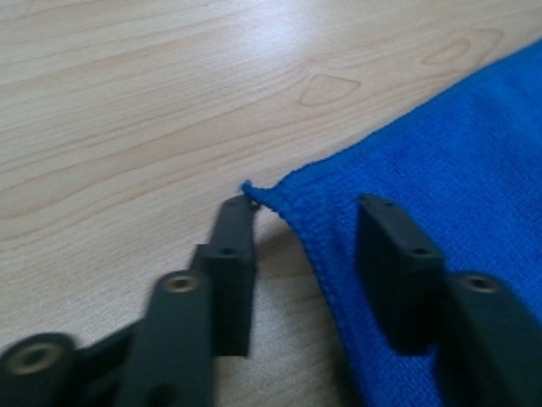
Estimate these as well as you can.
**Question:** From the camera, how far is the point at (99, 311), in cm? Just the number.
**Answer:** 10.2

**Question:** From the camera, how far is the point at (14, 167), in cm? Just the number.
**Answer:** 11.8

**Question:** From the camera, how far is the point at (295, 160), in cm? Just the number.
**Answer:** 13.6

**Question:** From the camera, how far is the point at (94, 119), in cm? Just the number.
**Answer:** 13.1

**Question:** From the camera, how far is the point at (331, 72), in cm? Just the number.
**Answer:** 16.1

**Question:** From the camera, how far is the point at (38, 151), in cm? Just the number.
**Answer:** 12.2

